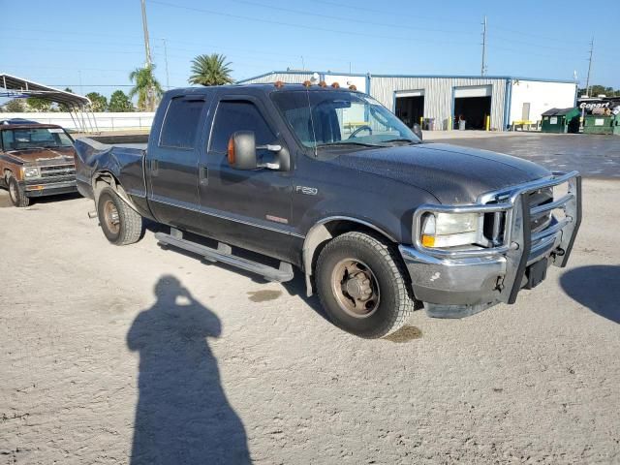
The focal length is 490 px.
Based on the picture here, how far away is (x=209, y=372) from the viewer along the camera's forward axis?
352 cm

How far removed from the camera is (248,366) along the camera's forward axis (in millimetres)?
3590

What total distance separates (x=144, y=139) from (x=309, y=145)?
224 inches

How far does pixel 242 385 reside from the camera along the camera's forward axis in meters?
3.35

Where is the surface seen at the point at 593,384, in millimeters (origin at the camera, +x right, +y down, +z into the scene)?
(1892, 1012, 3275)

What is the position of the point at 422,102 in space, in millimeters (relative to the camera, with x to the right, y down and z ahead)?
(11619, -13415, 50500)

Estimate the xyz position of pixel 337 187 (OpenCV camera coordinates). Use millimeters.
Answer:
(216, -353, 3840)

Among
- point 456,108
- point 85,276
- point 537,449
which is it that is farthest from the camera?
point 456,108

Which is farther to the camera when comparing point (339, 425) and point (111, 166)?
point (111, 166)

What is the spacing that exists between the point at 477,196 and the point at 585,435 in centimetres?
156

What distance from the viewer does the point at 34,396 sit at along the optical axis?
3240 millimetres

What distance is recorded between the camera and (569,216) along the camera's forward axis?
13.7 feet

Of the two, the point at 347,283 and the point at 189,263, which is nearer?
the point at 347,283

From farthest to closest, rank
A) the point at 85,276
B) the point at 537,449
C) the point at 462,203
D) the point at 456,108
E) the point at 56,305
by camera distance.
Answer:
the point at 456,108 > the point at 85,276 > the point at 56,305 > the point at 462,203 > the point at 537,449

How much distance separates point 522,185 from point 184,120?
354 centimetres

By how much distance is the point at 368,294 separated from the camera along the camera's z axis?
3.90m

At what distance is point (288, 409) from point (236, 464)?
55 centimetres

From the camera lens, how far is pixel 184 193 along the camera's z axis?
5.34m

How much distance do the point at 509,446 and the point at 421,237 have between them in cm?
136

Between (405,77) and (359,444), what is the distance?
1934 inches

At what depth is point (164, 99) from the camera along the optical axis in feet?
18.9

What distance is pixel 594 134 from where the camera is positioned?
37.2 metres

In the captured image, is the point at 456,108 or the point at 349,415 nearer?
the point at 349,415
